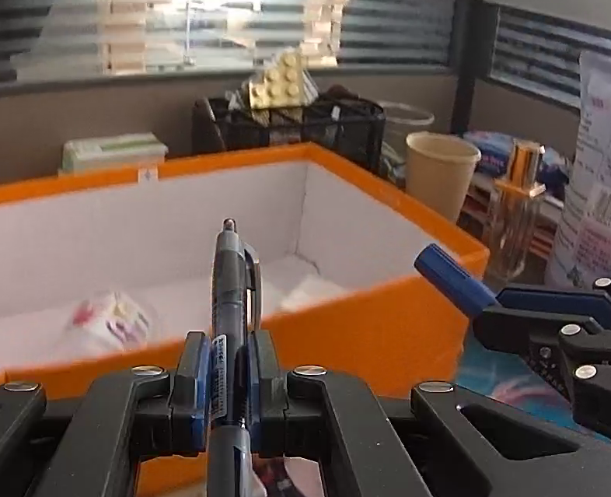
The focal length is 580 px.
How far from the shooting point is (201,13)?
558mm

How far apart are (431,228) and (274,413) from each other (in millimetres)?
296

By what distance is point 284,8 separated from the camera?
0.606 metres

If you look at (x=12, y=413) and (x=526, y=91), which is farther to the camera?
(x=526, y=91)

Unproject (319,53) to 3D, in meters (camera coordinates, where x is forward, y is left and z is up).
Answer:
(0.657, -0.019, 0.228)

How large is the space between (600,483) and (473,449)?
0.77 inches

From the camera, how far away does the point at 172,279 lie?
0.458 m

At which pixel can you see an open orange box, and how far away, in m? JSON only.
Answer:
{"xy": [390, 336], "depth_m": 0.310}

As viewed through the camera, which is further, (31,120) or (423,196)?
(423,196)

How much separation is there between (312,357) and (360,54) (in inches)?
20.01

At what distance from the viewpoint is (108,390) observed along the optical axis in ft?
0.305

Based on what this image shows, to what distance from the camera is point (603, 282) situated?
21.7cm

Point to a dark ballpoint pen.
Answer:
(231, 289)

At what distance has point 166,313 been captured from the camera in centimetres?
42.1

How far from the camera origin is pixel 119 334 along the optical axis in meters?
0.320

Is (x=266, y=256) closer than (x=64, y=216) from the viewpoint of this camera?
No

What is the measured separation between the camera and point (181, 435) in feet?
0.318

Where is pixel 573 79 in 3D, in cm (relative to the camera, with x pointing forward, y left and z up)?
(65.4, -34.2, 20.3)

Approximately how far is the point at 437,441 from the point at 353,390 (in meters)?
0.018
